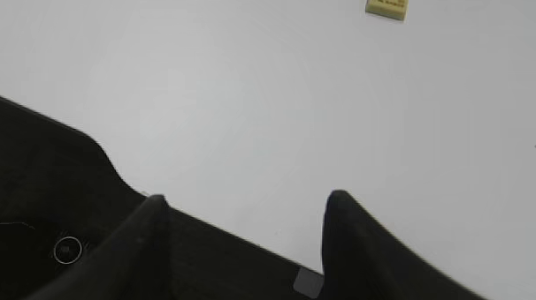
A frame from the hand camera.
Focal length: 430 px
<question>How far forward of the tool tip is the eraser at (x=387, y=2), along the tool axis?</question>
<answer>272 mm or so.</answer>
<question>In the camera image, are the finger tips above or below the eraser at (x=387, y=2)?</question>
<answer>The finger tips appear below the eraser at (x=387, y=2) in the camera image.</answer>
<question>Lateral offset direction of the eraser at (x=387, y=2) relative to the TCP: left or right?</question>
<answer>Right, I think.</answer>
